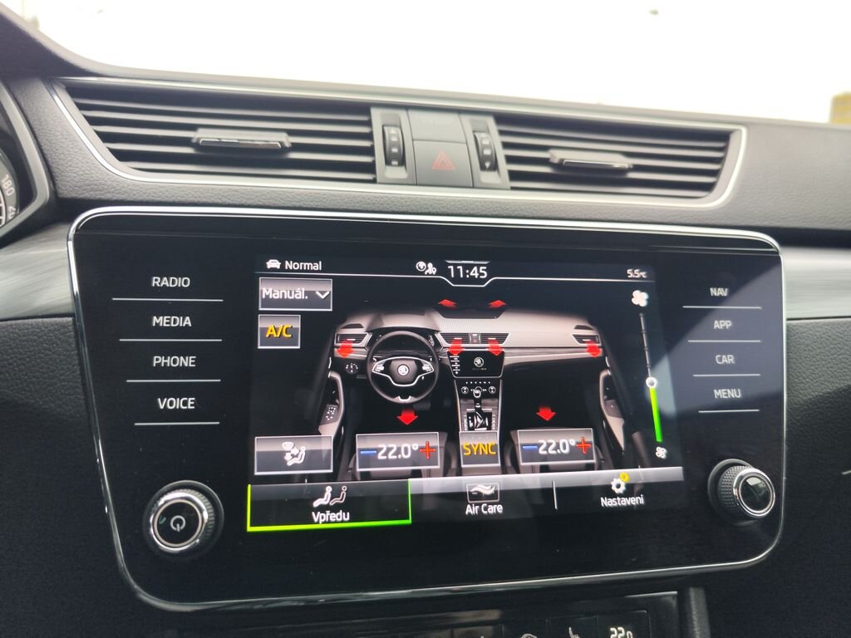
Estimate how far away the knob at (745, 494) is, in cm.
23.0
